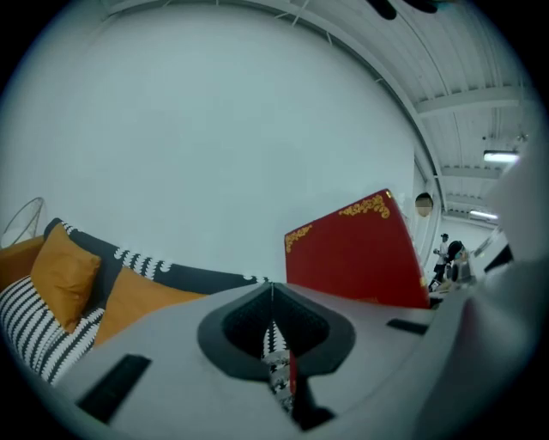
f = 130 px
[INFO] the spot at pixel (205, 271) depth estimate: 52.3 cm
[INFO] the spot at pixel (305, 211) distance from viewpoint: 67.2 cm
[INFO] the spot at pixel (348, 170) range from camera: 73.9 cm
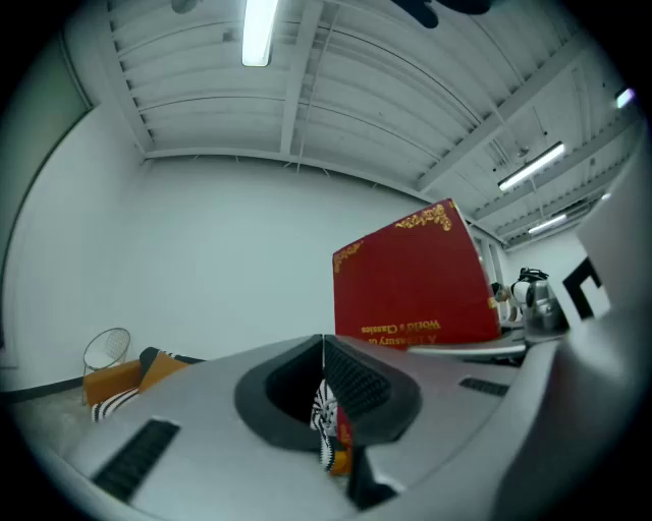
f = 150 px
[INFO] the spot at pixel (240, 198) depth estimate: 137.7 cm
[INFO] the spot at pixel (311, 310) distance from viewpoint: 125.7 cm
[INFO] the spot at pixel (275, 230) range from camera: 138.5 cm
